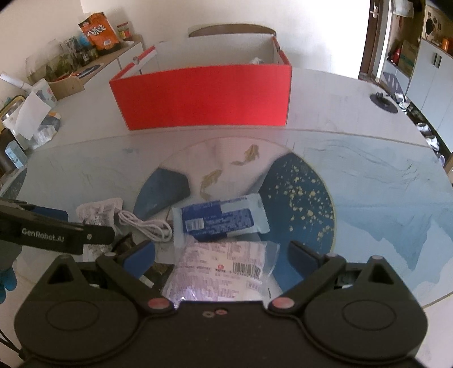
Input: Between the red box at pixel (198, 81) and the blue-and-white pack, which is tinier in actual size?
Output: blue-and-white pack
Input: To land on the red box at pixel (198, 81), should the blue-and-white pack move up or down on screen?
Output: up
